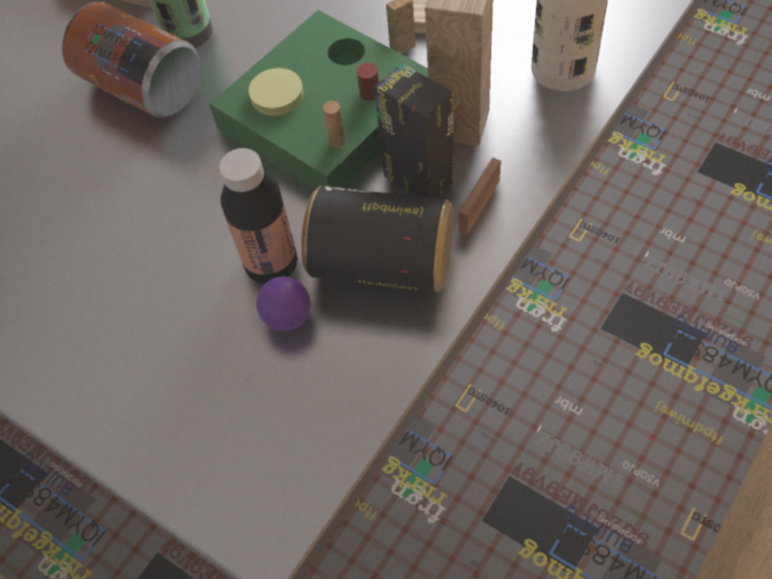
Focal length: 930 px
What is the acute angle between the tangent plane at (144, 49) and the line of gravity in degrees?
79

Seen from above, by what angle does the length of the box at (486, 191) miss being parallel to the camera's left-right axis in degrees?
61

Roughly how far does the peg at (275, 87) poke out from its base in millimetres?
10

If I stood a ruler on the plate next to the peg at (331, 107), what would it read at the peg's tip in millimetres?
43

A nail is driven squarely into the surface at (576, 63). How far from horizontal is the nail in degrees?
0

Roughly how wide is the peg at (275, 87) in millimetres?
48

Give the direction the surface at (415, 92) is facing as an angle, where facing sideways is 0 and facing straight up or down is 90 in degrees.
90

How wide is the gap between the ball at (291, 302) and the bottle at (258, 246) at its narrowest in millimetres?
14

